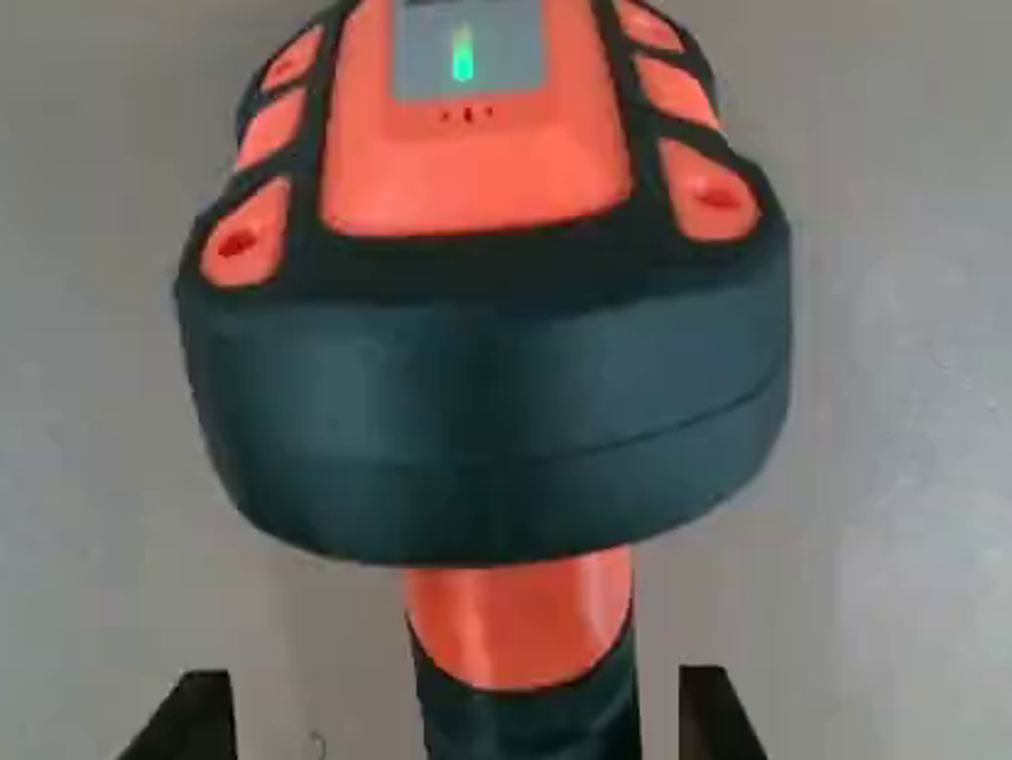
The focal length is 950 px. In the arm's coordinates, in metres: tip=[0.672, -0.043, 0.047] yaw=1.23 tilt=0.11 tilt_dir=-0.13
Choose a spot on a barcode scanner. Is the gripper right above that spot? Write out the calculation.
Barcode scanner: at (486, 405)
Going straight down, the gripper lands at: (463, 689)
Gap right in the image ≈ 0.005 m
Gap up in the image ≈ 0.062 m
Image right, in the arm's axes = (cos(yaw), sin(yaw)) = (cos(1.23), sin(1.23)) = (0.334, 0.942)
Image up, in the arm's axes = (-sin(yaw), cos(yaw)) = (-0.942, 0.334)
Move = gap right * image right + gap up * image up = 0.005 * (0.334, 0.942) + 0.062 * (-0.942, 0.334) = (-0.057, 0.025) m
Goal = tip + move = (0.672, -0.043) + (-0.057, 0.025) = (0.615, -0.018) m
Distance to move = sqrt((-0.057)^2 + 0.025^2) = 0.062 m
Lined up (within 0.02 m)? 0.062 >= 0.02, so no
